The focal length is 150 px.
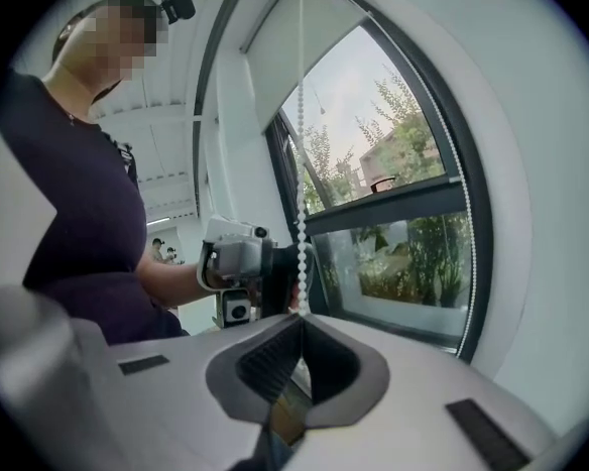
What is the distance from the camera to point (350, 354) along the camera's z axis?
58 millimetres

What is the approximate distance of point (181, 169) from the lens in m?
2.586

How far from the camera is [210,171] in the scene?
1427 mm

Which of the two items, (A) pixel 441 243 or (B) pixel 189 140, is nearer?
(A) pixel 441 243

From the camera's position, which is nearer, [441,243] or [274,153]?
[441,243]

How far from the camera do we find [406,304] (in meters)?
0.601

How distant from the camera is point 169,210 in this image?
3.598 meters

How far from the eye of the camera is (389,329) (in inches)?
23.73

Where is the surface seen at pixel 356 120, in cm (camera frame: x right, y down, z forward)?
(26.9, -52.1, 55.5)

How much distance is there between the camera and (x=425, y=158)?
412 millimetres

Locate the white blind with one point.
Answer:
(276, 51)

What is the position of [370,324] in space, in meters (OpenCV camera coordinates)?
(0.414, 0.492, 0.701)

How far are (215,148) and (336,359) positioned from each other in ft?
6.388

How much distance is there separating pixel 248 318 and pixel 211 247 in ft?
0.317

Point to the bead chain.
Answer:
(302, 232)

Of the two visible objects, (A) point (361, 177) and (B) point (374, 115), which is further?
(A) point (361, 177)

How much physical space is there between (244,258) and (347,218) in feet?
1.689

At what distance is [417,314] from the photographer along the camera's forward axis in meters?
0.549

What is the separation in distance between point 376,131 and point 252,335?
2.484ft
